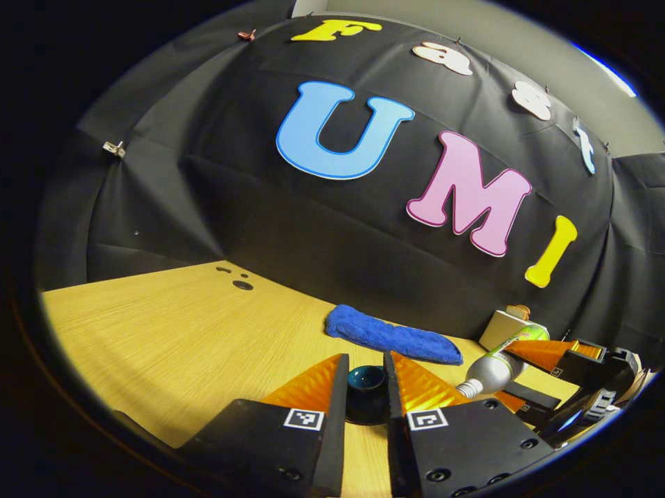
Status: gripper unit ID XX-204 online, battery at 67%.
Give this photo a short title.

Gripper at a Wooden Table

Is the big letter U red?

No, the big letter U is blue.

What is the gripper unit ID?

The gripper unit ID is XX-204.

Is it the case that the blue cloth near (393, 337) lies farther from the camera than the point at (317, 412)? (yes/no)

Yes.

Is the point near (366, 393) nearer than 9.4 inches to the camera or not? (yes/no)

Yes.

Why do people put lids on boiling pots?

A lid keeps the heat in, so the water boils faster.

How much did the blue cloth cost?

Can't tell from the photo.

